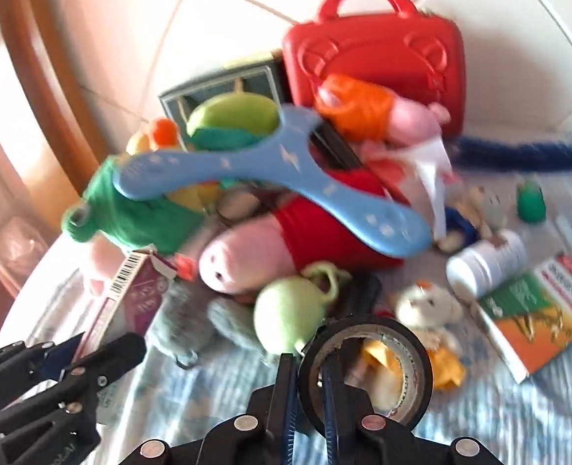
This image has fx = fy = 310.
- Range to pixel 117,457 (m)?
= 0.196
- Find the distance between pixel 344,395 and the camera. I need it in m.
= 0.082
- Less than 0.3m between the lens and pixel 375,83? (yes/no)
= No.
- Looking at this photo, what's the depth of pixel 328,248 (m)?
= 0.252
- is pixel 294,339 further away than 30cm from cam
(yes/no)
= No.
